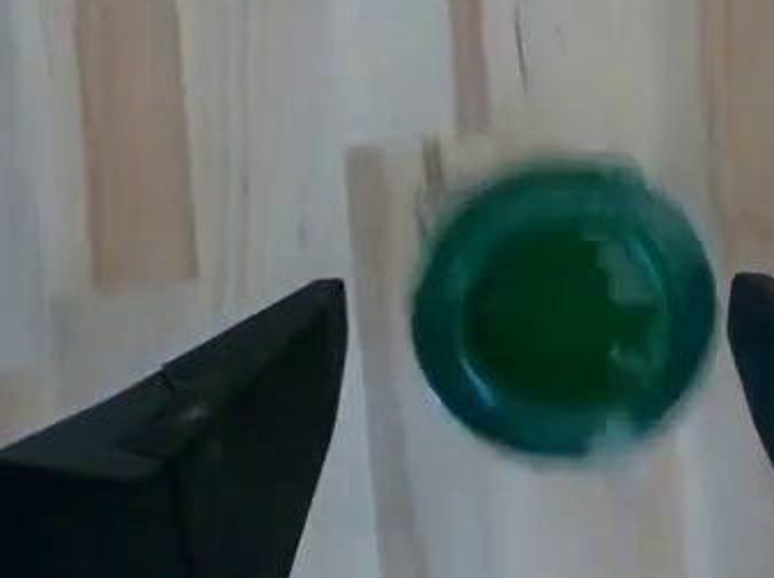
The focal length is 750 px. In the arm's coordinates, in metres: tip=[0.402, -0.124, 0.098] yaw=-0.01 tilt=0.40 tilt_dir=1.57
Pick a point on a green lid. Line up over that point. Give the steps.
Green lid: at (563, 308)
Where the gripper would land: (532, 312)
Gap right in the image ≈ 0.004 m
Gap up in the image ≈ 0.001 m
Image right, in the arm's axes = (cos(yaw), sin(yaw)) = (cos(-0.01), sin(-0.01)) = (1.000, -0.010)
Image up, in the arm's axes = (-sin(yaw), cos(yaw)) = (0.010, 1.000)
Move = gap right × image right + gap up × image up = 0.004 × (1.000, -0.010) + 0.001 × (0.010, 1.000) = (0.004, 0.001) m
New position = tip + move = (0.402, -0.124) + (0.004, 0.001) = (0.406, -0.123) m
Distance to move = √(0.004² + 0.001²) = 0.004 m
Lined up already (within 0.02 m)? 0.004 < 0.02, so yes
